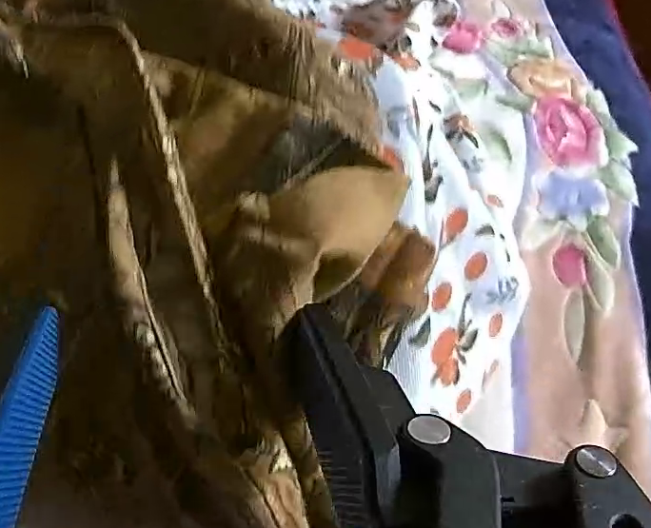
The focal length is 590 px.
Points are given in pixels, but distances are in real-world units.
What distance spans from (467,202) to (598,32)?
2.068ft

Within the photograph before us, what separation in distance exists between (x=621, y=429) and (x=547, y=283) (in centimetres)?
16.0

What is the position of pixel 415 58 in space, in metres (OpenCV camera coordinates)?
(0.104, -0.215, 0.604)

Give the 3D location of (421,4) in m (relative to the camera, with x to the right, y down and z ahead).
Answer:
(0.126, -0.299, 0.649)

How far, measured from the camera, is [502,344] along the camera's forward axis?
452mm

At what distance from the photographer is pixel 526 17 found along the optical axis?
0.79 metres

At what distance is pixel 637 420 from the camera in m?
0.48

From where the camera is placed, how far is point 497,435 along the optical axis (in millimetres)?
459

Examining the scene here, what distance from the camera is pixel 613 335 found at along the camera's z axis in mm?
524

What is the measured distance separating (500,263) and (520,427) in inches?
6.16

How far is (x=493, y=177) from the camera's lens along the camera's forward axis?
59.8cm

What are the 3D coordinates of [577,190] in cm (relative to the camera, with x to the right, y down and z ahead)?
(28.6, -7.0, 61.5)

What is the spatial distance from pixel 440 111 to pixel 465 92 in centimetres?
7.1

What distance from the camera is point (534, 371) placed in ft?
1.63

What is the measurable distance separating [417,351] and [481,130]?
1.625ft

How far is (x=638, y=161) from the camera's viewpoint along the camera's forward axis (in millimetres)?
659

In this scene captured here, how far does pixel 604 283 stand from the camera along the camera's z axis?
555mm
